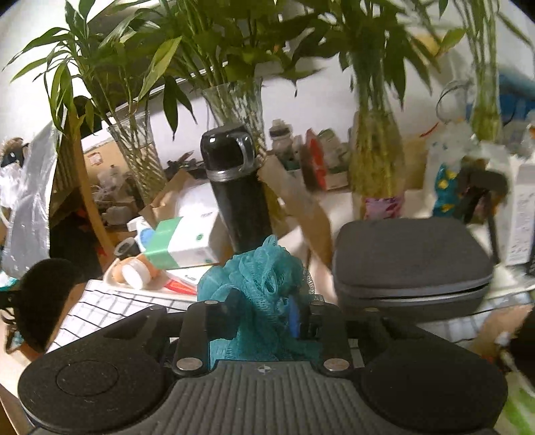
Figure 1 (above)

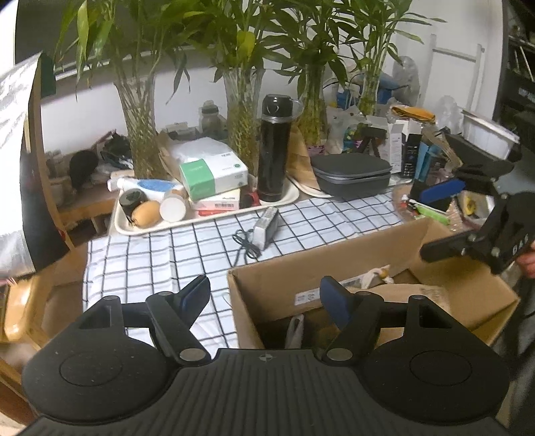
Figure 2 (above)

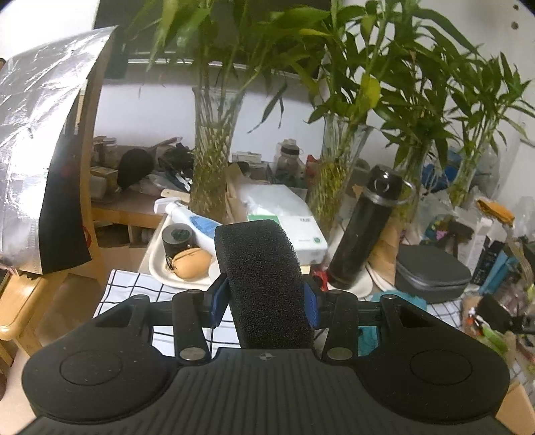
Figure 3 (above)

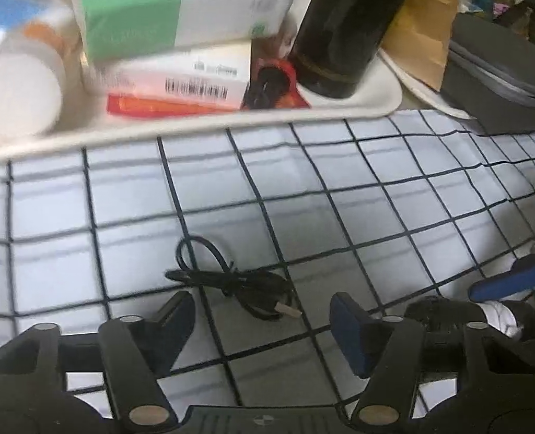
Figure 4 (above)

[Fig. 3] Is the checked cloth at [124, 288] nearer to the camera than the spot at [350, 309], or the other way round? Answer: spot at [350, 309]
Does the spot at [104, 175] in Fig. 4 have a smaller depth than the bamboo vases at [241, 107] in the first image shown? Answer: Yep.
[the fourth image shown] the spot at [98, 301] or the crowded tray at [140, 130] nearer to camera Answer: spot at [98, 301]
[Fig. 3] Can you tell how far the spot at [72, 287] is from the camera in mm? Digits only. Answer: 760
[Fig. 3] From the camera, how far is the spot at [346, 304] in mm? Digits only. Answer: 93
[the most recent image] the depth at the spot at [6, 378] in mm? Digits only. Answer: 60
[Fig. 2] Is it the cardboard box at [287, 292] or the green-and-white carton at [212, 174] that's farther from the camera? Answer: green-and-white carton
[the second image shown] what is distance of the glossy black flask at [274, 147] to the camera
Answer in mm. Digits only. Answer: 501
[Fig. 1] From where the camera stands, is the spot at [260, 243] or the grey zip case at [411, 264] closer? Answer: grey zip case at [411, 264]
